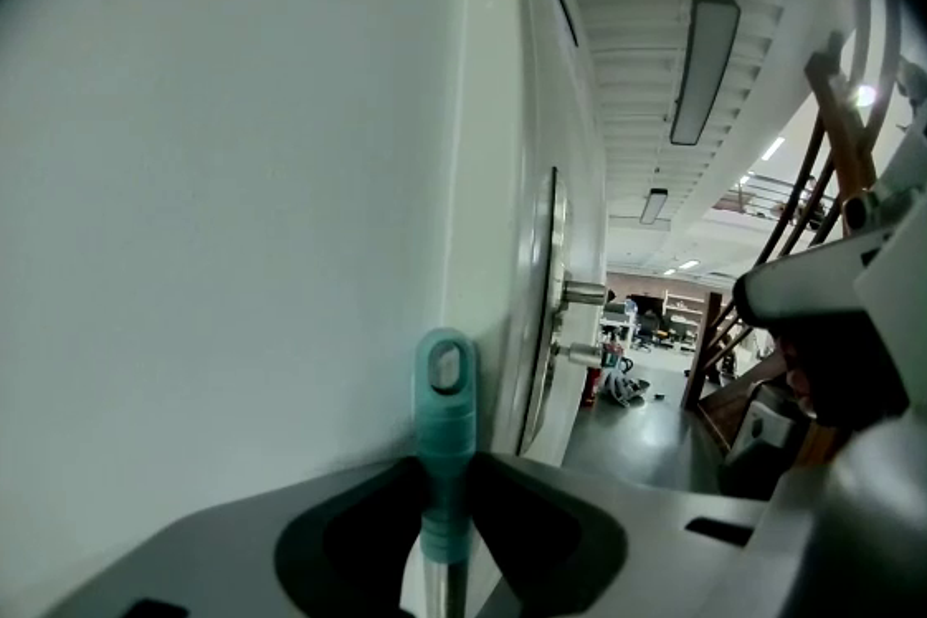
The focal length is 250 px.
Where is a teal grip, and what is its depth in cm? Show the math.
Position in the image: (443, 377)
Endpoints: (417, 446), (475, 446)
Apparent span = 475 - 417 = 58 px
Physical span: about 2.3 cm
Depth = focal length * physical span / apparent span = 250 * 2.3 / 58 = 9.9 cm
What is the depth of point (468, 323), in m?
0.11
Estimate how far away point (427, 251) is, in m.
0.10
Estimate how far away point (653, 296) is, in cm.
534.6
